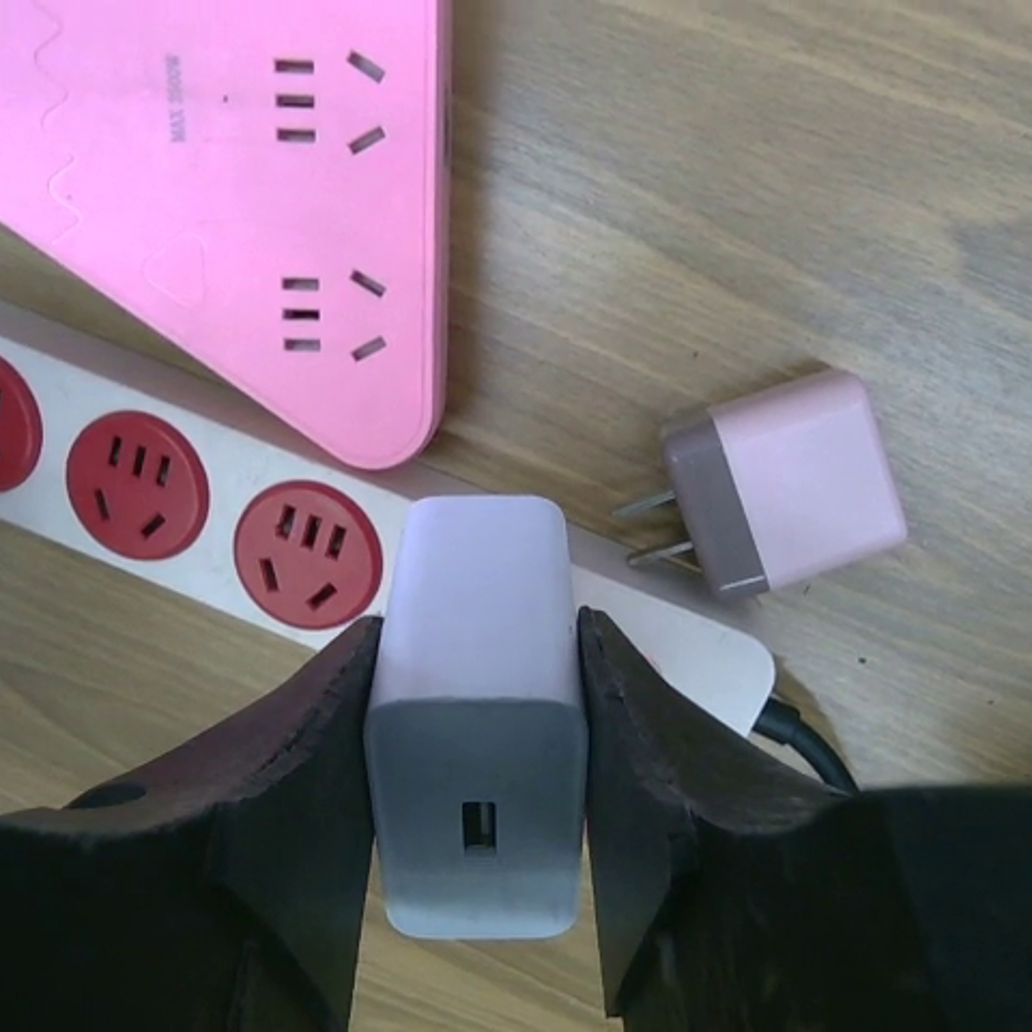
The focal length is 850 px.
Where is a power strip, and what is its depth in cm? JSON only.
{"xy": [136, 480], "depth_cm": 20.1}
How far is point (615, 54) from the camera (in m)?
0.188
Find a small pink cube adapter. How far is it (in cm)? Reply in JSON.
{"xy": [783, 484], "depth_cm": 18.1}
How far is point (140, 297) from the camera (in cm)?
17.9
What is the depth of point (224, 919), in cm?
6.7
